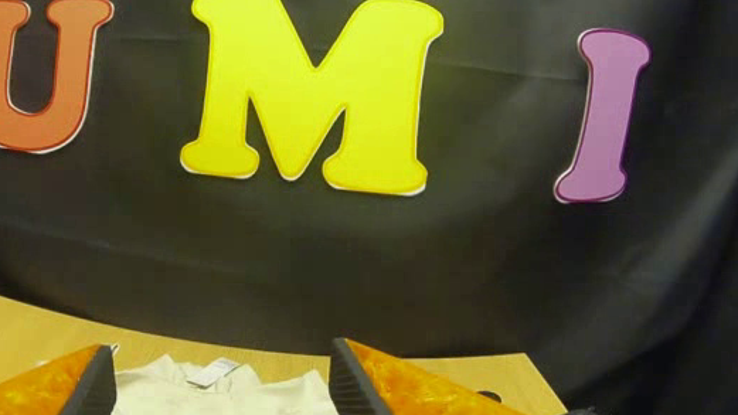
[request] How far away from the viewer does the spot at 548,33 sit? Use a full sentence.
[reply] The estimated depth of the spot at 548,33 from the camera is 68.7cm.
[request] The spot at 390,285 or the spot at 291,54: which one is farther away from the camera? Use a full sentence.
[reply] Depth comparison of the spot at 390,285 and the spot at 291,54: the farther is the spot at 390,285.
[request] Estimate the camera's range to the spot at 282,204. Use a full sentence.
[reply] The range from the camera to the spot at 282,204 is 67.2cm.
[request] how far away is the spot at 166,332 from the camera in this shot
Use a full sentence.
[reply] The spot at 166,332 lies at roughly 71.9cm from the camera.
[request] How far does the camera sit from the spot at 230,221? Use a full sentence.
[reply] The scene depth at the spot at 230,221 is 66.8cm.
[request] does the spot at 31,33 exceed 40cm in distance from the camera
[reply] yes
